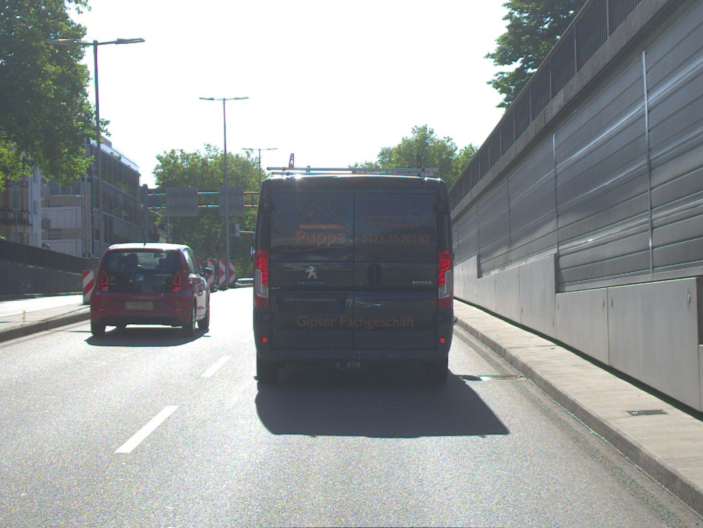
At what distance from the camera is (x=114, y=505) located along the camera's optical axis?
28.7 feet

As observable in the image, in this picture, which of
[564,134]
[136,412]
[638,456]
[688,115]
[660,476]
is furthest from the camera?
[564,134]

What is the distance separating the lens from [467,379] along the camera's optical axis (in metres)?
16.6

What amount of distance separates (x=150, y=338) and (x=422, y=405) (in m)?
10.3

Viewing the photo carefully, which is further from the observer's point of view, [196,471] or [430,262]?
[430,262]

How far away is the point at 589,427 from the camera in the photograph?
40.7ft

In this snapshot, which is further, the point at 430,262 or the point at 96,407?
the point at 430,262

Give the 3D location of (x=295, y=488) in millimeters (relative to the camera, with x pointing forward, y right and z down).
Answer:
(9395, -345, 1387)

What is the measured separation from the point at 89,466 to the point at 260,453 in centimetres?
130

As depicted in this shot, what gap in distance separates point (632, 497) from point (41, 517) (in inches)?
135

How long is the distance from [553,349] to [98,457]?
9.09 metres

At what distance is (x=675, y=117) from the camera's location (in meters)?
12.4

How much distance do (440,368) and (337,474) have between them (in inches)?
194

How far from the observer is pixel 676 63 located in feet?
40.2

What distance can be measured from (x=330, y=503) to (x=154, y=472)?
5.36ft

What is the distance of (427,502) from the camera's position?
8880 mm

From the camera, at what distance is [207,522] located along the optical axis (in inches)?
321

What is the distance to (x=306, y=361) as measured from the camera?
47.7 feet

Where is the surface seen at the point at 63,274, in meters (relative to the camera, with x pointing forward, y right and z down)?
(70.15, -13.38, 0.47)

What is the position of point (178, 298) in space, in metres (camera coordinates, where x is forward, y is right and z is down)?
(22.78, -2.61, 0.51)

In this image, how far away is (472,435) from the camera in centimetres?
1180

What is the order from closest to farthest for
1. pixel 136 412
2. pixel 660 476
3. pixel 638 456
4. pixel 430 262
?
1. pixel 660 476
2. pixel 638 456
3. pixel 136 412
4. pixel 430 262

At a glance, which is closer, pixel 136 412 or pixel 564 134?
pixel 136 412
